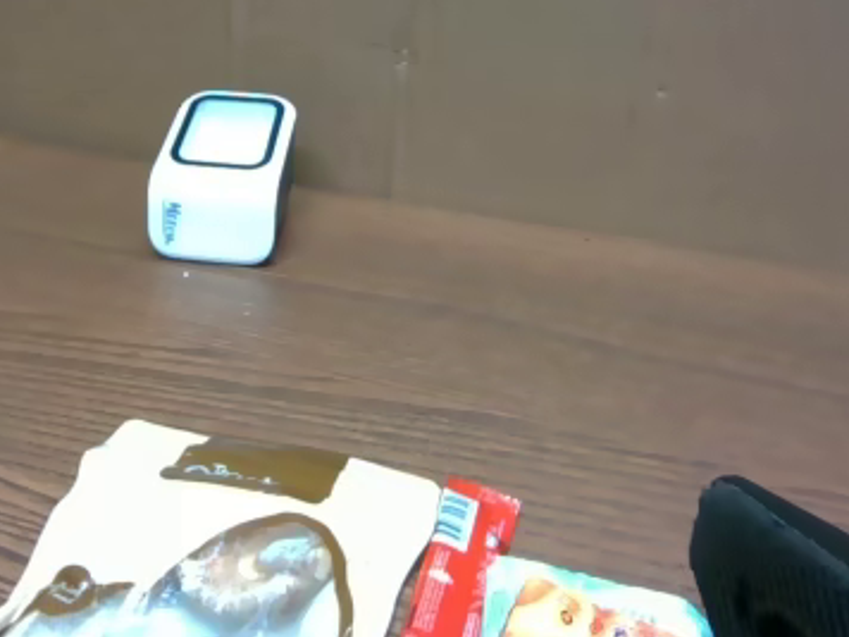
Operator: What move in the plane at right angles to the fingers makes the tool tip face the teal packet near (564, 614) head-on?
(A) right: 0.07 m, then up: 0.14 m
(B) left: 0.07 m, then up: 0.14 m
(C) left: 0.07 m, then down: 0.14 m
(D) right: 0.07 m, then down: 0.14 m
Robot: D
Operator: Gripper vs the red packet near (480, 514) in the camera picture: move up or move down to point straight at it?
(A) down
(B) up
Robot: A
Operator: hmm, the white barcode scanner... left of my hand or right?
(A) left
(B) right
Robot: A
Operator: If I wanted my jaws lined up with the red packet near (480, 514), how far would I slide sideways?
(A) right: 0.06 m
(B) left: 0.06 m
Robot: A
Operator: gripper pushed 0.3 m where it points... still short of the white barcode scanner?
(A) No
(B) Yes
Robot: B
